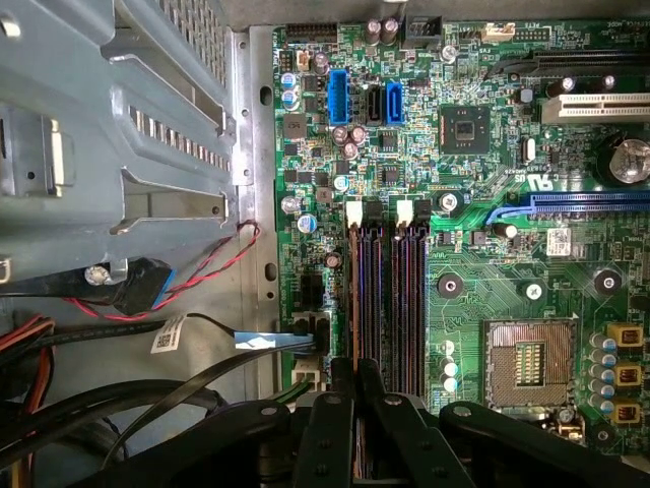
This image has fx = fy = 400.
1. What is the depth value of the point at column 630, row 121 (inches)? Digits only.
7.0
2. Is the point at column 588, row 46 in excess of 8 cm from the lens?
Yes
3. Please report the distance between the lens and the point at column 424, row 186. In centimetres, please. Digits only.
18.5
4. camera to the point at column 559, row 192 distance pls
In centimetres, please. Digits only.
18.0
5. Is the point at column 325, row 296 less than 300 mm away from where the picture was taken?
Yes
